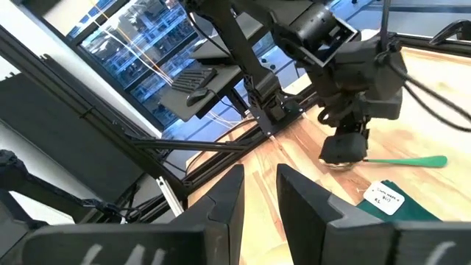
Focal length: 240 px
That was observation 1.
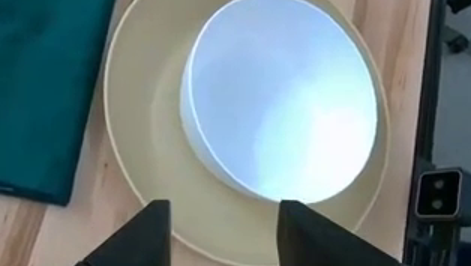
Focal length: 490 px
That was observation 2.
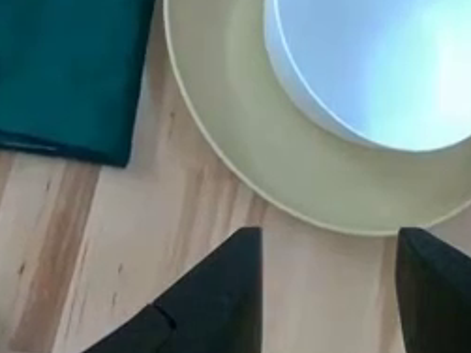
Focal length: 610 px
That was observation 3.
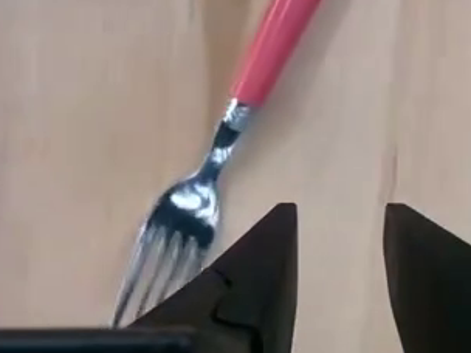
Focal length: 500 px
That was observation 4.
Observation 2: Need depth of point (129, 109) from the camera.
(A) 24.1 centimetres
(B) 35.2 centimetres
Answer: B
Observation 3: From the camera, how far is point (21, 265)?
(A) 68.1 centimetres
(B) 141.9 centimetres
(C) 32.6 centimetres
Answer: C
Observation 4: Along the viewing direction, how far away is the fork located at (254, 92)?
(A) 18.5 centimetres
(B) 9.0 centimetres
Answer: A
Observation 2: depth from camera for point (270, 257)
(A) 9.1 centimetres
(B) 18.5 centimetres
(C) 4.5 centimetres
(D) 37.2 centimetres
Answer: D
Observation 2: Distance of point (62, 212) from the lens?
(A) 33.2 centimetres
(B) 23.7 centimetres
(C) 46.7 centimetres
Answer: A
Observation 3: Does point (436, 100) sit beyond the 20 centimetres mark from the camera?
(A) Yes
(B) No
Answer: A
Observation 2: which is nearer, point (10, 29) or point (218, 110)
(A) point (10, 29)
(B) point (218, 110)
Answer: A
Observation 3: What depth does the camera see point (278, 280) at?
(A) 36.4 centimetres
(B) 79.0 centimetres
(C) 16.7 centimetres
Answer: A
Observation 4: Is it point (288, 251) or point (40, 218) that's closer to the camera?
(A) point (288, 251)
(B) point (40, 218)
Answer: A
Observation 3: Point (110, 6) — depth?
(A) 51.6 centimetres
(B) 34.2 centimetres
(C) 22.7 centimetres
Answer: B
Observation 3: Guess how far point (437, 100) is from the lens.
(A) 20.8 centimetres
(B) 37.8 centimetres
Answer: B
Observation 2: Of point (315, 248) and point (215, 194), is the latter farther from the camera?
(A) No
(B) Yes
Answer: B
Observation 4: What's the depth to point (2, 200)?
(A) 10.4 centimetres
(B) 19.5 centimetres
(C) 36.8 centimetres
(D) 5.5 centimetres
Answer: B
